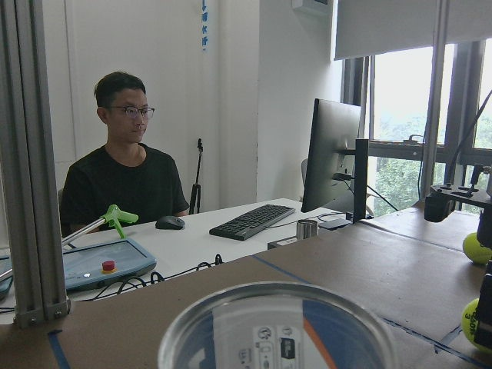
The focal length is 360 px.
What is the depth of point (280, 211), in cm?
148.0
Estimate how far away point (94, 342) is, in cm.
47.0
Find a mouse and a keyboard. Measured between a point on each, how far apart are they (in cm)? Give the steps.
Mouse: at (167, 222), depth ≈ 129.0 cm
Keyboard: at (250, 223), depth ≈ 130.9 cm
Offset across the image ≈ 29.7 cm
Depth offset = 130.9 − 129.0 = 1.9 cm
Distance = √(offset across the image² + depth offset²) = √(29.7² + 1.9²) = 29.8 cm
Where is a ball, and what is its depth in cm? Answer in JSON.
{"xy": [477, 253], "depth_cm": 73.0}
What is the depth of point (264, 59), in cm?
234.9
